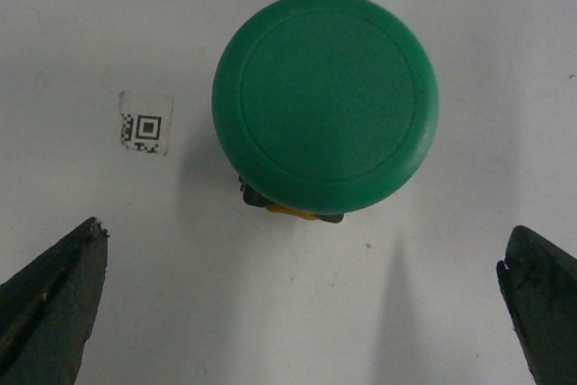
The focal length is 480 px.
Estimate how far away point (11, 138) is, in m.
0.16
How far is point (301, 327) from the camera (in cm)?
14.6
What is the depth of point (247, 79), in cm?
8.6
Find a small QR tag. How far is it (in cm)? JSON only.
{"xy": [146, 114], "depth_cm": 15.8}
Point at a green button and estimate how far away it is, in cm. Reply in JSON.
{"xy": [326, 104], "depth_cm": 8.5}
